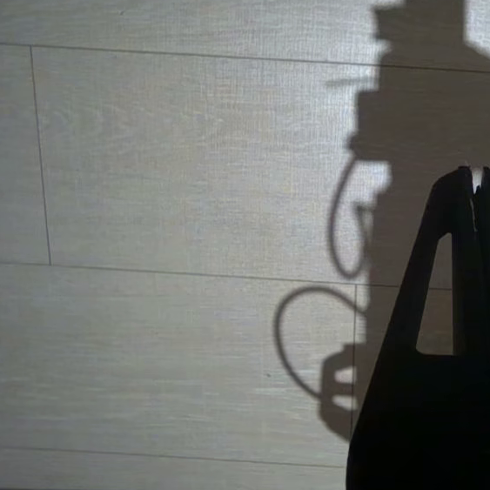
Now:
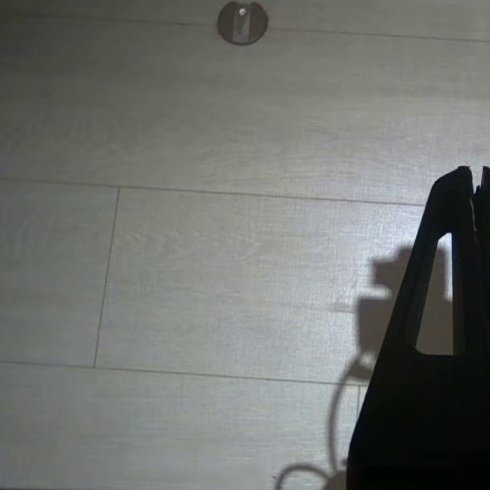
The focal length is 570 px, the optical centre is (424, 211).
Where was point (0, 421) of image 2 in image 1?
out of view
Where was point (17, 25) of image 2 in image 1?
out of view
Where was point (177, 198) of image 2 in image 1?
[109, 60]
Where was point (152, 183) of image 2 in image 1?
[72, 40]
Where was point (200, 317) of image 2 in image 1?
[162, 209]
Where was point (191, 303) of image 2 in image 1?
[149, 193]
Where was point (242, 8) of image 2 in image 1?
out of view
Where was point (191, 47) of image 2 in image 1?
out of view
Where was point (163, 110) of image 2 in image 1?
out of view
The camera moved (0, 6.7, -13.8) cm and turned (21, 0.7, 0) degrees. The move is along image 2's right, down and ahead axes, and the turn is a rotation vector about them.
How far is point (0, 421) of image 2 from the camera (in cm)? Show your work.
Match in image 1: out of view, so can't triangulate
Depth by eye ~ 60.1 cm
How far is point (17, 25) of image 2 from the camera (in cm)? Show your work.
Match in image 1: out of view, so can't triangulate
Depth by eye ~ 65.7 cm
